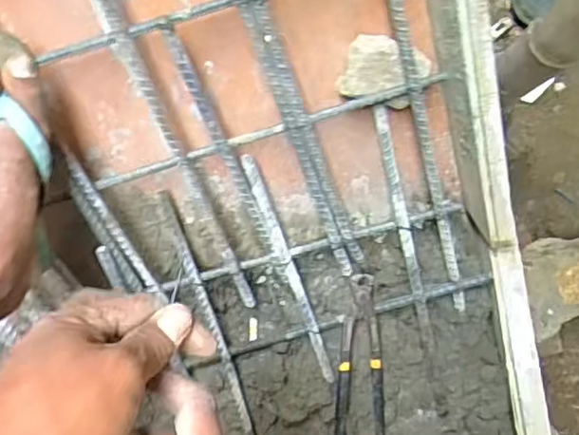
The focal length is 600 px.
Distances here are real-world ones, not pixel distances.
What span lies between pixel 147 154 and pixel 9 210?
206 mm

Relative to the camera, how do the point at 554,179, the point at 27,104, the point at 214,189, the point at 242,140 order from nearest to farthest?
the point at 27,104 → the point at 242,140 → the point at 214,189 → the point at 554,179

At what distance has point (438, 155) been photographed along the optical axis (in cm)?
72.6

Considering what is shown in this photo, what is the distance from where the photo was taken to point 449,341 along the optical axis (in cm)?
77.5

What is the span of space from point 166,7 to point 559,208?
28.42 inches

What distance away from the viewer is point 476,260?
0.782m

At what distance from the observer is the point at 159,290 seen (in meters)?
0.728

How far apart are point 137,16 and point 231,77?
11.3cm

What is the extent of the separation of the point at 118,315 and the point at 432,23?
48.9cm

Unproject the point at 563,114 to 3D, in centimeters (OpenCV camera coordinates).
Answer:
(44.7, -16.8, 98.2)

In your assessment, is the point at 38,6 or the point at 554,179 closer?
the point at 38,6

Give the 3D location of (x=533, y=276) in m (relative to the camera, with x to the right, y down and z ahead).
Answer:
(0.305, 0.074, 0.750)

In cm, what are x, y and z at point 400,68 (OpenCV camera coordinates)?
(11.5, -15.4, 62.6)

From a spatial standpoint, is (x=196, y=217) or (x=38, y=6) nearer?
(x=38, y=6)

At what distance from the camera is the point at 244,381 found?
788 millimetres

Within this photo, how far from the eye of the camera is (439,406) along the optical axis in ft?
2.562

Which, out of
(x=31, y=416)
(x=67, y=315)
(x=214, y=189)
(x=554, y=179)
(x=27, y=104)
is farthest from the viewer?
(x=554, y=179)

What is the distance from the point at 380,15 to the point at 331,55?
0.215ft

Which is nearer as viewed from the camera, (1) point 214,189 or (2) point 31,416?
(2) point 31,416

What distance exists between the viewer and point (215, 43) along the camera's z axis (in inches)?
24.29

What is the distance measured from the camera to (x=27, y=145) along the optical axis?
0.529 m

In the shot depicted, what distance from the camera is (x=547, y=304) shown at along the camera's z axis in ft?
2.554

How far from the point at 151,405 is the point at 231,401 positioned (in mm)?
465
